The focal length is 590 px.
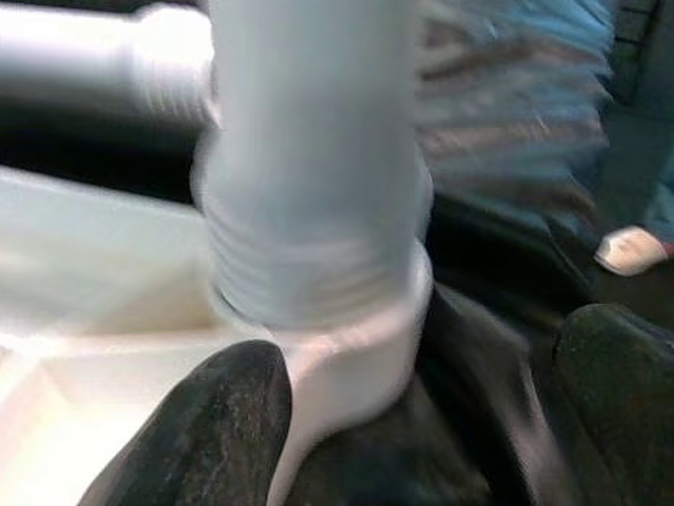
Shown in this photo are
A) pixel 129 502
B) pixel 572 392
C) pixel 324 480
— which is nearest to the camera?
pixel 129 502

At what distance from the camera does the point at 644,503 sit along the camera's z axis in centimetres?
7.1

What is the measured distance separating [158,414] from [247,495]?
15 mm

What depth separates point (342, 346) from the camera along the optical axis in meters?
0.13

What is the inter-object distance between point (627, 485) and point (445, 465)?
8.0 centimetres

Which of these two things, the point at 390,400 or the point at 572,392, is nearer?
the point at 572,392

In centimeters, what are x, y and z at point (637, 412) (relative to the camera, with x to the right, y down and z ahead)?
(4.1, 2.2, 7.6)

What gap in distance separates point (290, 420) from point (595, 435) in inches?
1.97

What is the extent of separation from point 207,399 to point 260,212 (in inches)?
2.11

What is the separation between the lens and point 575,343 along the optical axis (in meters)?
0.10

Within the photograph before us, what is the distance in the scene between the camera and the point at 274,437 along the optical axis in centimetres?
8.7

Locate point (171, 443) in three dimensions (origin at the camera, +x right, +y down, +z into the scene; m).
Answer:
(-0.019, 0.022, 0.066)

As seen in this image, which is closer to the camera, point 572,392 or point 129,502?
point 129,502

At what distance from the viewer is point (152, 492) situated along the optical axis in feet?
0.20

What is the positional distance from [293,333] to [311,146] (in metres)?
0.05

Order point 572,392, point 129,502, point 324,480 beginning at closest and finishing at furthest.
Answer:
point 129,502, point 572,392, point 324,480

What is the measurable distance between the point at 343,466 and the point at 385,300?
44mm

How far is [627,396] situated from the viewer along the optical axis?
0.259 ft

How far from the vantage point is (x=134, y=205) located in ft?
0.49

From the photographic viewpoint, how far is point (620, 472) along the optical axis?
7.7cm

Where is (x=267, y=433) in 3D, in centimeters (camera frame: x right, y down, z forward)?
(-1.0, 2.6, 8.4)

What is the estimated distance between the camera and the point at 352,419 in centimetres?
15.1

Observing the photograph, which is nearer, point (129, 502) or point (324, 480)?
point (129, 502)
